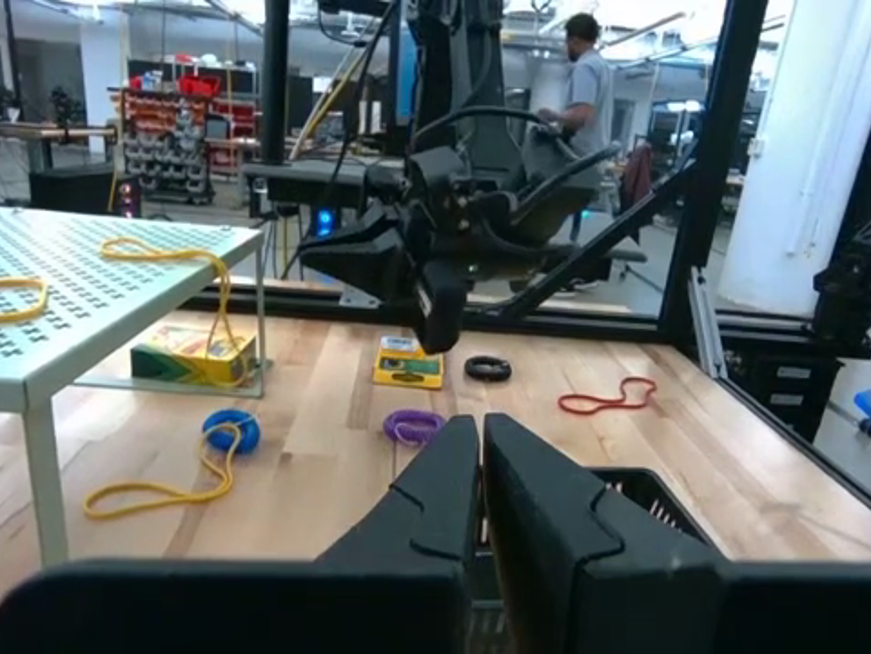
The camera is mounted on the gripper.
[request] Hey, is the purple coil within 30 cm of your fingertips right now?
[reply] No.
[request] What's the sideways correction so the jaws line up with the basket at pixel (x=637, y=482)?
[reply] Right by 12 cm.
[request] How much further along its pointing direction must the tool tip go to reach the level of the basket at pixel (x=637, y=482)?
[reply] 22 cm.
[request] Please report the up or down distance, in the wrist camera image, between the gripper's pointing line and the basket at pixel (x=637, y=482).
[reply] Down by 16 cm.
